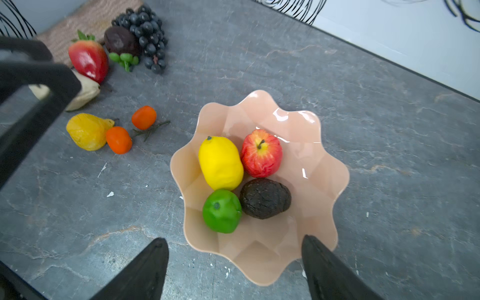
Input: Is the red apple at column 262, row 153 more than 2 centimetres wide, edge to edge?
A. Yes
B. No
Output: A. Yes
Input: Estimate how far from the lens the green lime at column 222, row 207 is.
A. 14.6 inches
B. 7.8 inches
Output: B. 7.8 inches
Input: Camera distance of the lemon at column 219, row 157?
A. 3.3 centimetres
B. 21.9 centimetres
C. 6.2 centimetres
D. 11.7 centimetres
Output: B. 21.9 centimetres
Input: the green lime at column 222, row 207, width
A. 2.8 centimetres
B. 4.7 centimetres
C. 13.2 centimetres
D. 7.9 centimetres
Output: B. 4.7 centimetres
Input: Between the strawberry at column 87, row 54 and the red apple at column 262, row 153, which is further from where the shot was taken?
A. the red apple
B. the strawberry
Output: B. the strawberry
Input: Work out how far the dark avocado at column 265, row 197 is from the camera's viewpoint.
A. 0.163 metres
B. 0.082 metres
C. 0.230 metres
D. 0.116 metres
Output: C. 0.230 metres
